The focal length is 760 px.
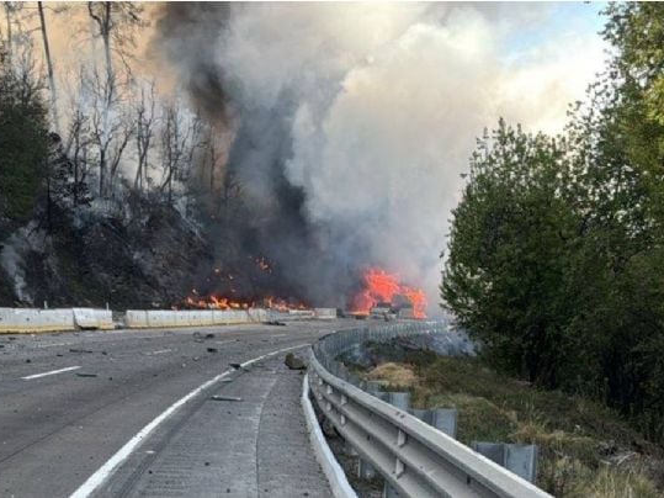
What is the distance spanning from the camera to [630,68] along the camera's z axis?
2016 cm

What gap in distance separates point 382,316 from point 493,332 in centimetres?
4220

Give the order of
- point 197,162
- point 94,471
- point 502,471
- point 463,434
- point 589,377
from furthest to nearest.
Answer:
point 197,162 → point 589,377 → point 463,434 → point 94,471 → point 502,471

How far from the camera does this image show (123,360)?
20034 millimetres

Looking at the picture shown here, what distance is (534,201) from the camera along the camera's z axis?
2960 centimetres

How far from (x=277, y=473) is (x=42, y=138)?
4244 centimetres

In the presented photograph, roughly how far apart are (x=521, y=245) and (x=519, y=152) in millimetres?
4354

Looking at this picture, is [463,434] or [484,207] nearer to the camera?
[463,434]

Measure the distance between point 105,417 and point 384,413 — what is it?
5.84 meters

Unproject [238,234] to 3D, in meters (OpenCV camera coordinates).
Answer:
(-9.23, -1.40, 74.73)

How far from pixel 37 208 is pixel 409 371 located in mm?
37031

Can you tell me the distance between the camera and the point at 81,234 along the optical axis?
2125 inches

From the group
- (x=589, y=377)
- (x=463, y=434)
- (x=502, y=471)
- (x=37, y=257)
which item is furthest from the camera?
(x=37, y=257)

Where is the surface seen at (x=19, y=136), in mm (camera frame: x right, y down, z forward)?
(-17939, -6468, 42814)

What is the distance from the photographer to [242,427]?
1046 cm

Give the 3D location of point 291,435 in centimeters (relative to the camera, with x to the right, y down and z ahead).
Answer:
(-53, 242, 988)

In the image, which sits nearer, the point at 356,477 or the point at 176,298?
the point at 356,477

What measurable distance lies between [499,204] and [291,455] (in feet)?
76.1

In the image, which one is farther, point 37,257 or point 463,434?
point 37,257

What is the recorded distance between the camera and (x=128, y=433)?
9.28 metres

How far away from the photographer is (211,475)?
23.5ft

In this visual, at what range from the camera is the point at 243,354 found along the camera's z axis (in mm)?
26089

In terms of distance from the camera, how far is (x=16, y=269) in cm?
4479
